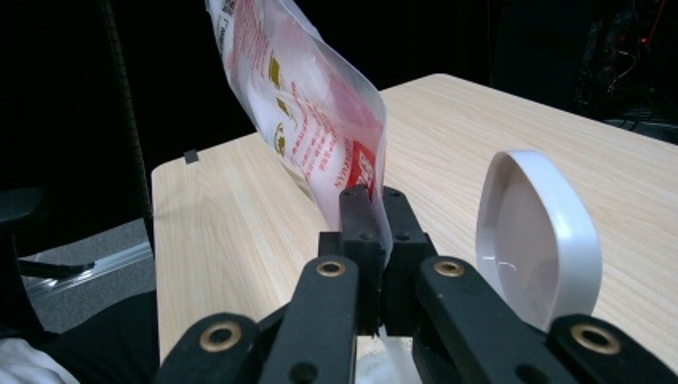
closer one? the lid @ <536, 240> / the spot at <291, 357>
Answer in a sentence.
For the lid @ <536, 240> versus the spot at <291, 357>, closer to the camera is the spot at <291, 357>.

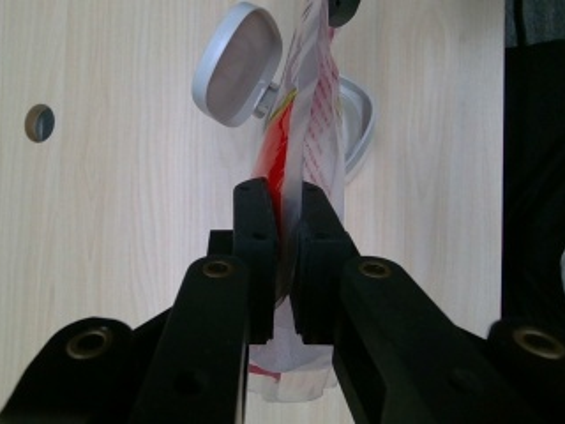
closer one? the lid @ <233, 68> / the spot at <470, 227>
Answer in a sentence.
For the lid @ <233, 68> versus the spot at <470, 227>, closer to the camera is the lid @ <233, 68>.

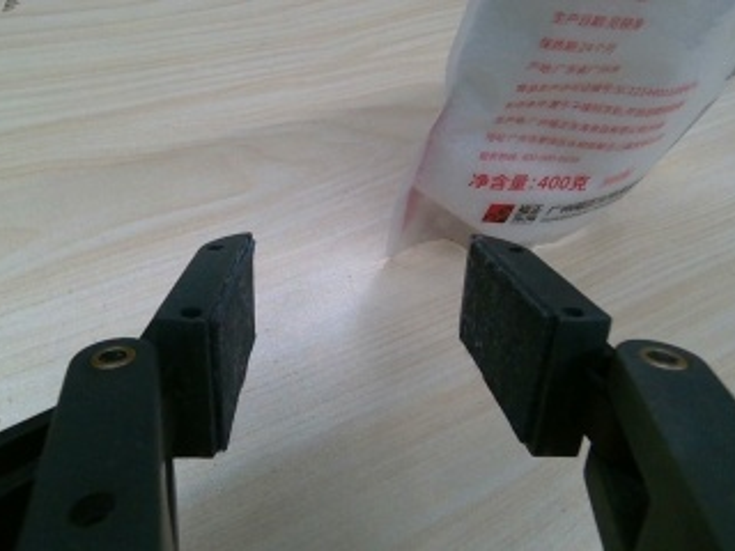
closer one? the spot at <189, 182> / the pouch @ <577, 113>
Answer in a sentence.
For the spot at <189, 182> versus the pouch @ <577, 113>, closer to the camera is the pouch @ <577, 113>.

